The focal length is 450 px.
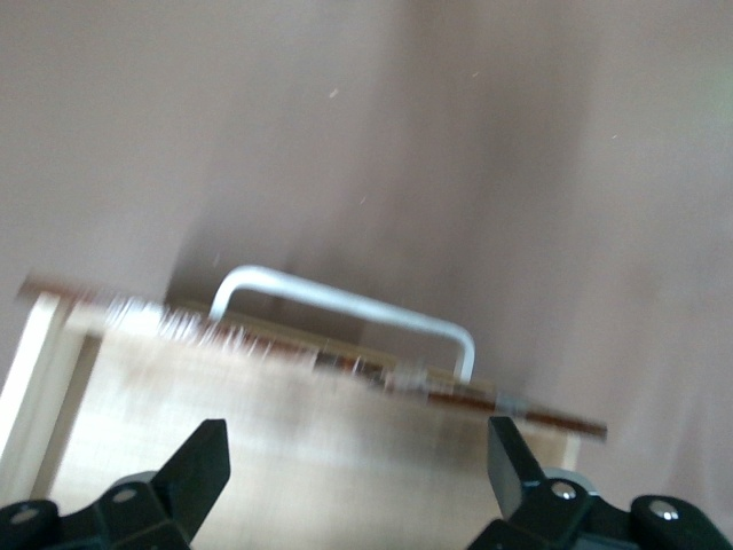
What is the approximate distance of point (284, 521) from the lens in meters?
0.297

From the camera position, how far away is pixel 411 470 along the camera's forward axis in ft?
1.058

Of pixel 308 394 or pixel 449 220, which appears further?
pixel 449 220

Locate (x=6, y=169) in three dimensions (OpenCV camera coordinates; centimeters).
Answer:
(-30.1, -9.2, 36.5)

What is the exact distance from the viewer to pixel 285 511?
0.297 metres

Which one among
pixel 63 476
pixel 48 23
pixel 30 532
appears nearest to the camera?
pixel 30 532

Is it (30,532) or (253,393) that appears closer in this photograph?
(30,532)

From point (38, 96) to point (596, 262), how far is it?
1.800 feet

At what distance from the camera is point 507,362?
17.90 inches

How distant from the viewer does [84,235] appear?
37.7 cm

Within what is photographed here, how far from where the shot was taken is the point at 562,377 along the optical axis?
467 mm

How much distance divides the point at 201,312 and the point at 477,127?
32.1 centimetres

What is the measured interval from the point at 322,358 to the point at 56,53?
35.8 centimetres

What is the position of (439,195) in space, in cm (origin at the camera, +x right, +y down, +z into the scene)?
(6.8, -8.4, 43.9)

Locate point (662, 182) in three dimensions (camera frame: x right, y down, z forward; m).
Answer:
(0.328, -0.109, 0.493)

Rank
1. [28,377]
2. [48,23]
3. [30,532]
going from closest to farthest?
[30,532] → [28,377] → [48,23]

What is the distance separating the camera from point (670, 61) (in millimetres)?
496

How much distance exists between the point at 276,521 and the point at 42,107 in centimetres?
38.0

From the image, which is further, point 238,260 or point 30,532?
point 238,260

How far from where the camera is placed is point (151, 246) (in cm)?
38.7

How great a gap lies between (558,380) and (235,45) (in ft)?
1.500

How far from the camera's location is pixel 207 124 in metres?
0.395

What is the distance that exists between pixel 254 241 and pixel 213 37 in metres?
0.186
